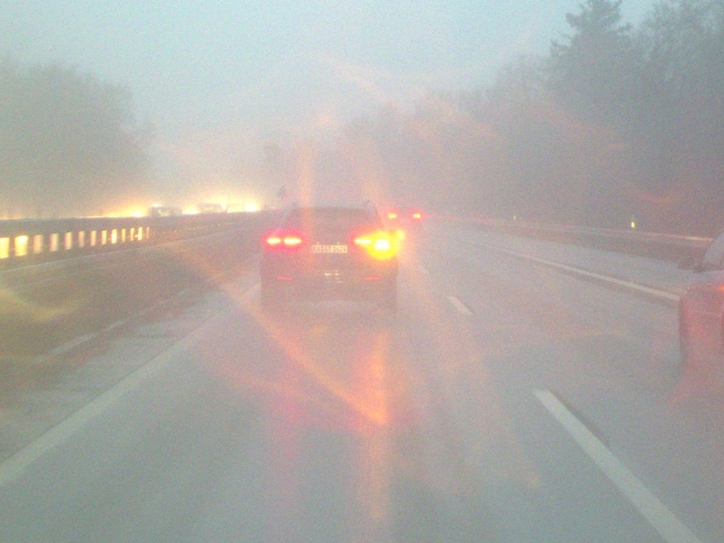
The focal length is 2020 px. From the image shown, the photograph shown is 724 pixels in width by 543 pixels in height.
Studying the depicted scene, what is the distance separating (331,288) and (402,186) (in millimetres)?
1582

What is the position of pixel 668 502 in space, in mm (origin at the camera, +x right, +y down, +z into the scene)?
(1553, 1164, 10259)

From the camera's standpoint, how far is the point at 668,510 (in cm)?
1017

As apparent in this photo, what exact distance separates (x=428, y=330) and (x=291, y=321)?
5.78ft

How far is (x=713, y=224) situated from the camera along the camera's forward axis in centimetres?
1627

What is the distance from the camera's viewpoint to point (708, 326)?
1632 cm

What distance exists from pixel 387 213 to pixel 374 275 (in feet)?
2.66

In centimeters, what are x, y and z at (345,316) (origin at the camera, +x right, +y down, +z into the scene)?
(-21, 57, 2591)

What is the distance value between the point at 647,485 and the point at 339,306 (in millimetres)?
15116

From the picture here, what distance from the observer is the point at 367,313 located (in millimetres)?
25983

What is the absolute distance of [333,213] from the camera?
85.2ft

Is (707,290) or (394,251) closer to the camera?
(707,290)

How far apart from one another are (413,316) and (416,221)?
47.8 inches

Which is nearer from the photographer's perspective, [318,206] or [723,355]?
[723,355]

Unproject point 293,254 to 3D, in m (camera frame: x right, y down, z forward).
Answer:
(-0.87, -0.22, 25.90)

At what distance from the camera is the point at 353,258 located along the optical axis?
25930 mm

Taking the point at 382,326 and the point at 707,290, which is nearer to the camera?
the point at 707,290

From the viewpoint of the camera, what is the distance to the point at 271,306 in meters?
25.9

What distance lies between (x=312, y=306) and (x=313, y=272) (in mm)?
432

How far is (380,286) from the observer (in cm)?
2585

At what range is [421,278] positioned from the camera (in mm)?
25884
